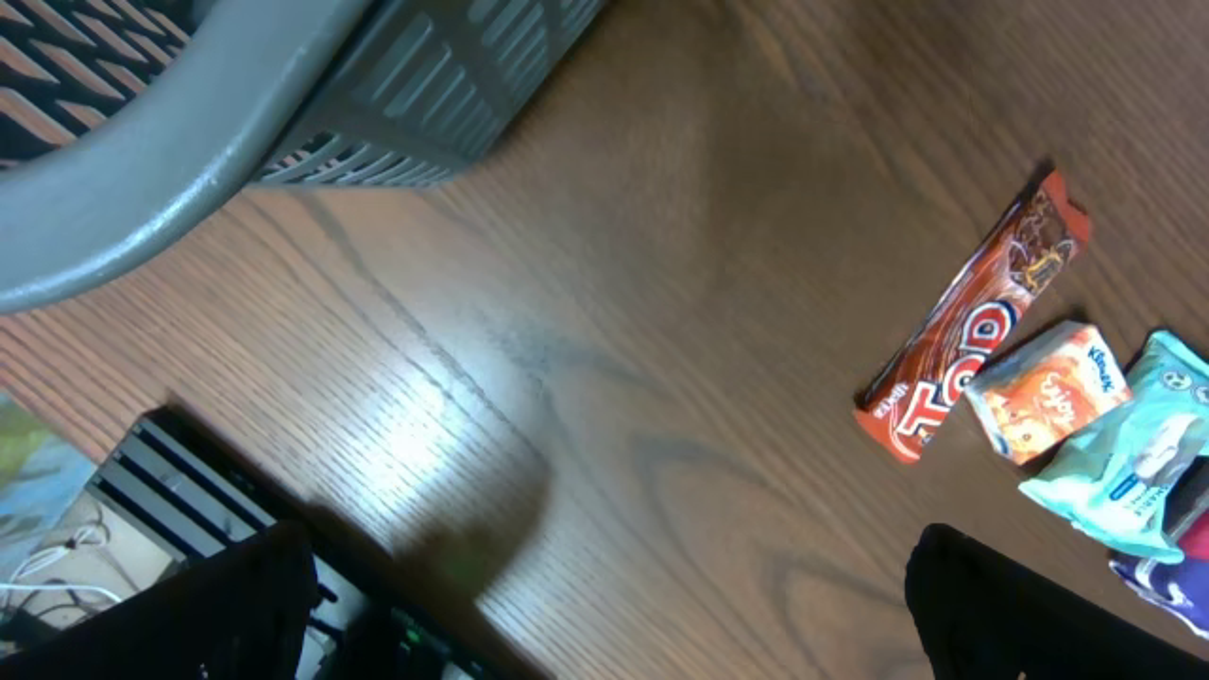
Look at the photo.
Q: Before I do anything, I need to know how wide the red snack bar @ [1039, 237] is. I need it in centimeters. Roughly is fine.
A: Roughly 4 centimeters.
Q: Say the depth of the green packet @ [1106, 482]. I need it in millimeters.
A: Roughly 337 millimeters.
